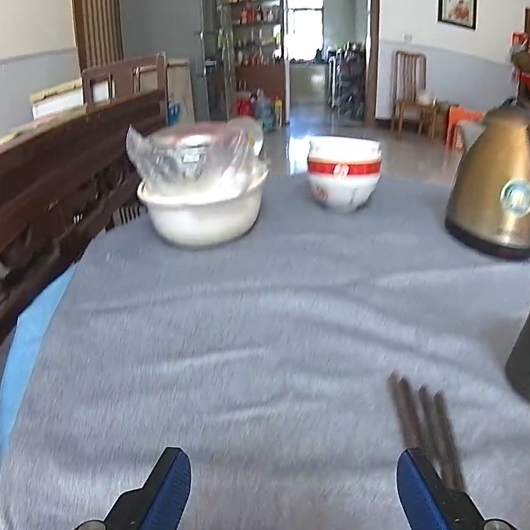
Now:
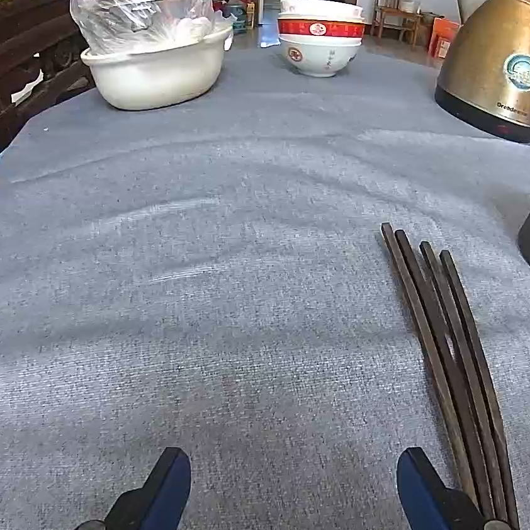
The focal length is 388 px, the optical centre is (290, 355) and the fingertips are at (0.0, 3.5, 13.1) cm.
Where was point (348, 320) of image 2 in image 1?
[363, 452]
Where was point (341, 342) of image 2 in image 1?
[357, 468]
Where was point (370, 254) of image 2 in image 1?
[381, 397]
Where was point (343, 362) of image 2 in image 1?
[359, 483]
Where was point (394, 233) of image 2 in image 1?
[399, 381]
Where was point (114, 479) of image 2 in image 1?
out of view
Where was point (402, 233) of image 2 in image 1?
[406, 380]
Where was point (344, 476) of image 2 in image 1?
out of view
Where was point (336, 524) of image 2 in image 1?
out of view
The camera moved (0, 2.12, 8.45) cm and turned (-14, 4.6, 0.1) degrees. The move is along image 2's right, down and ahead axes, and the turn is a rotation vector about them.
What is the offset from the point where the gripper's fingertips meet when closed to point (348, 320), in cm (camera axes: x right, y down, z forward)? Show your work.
In image 1: (363, 452)
Lens distortion: too large to triangulate
Depth: about 20.9 cm
Right of the camera = (x - centre x) * depth / focal length = (348 - 290) * 20.9 / 388 = 3.1 cm
Down from the camera = (y - centre y) * depth / focal length = (320 - 355) * 20.9 / 388 = -1.9 cm
From the fingertips = (right, down, depth) - fingertips = (3.1, -1.9, 20.9) - (0.0, 3.5, 13.1) = (3.1, -5.4, 7.8) cm
Between the fingers? no
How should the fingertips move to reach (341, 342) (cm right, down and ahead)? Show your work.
In image 1: (357, 468)
Lens distortion: too large to triangulate
Depth: about 20.0 cm
Right of the camera = (x - centre x) * depth / focal length = (341 - 290) * 20.0 / 388 = 2.6 cm
Down from the camera = (y - centre y) * depth / focal length = (342 - 355) * 20.0 / 388 = -0.7 cm
From the fingertips = (right, down, depth) - fingertips = (2.6, -0.7, 20.0) - (0.0, 3.5, 13.1) = (2.6, -4.2, 6.9) cm
Between the fingers? no
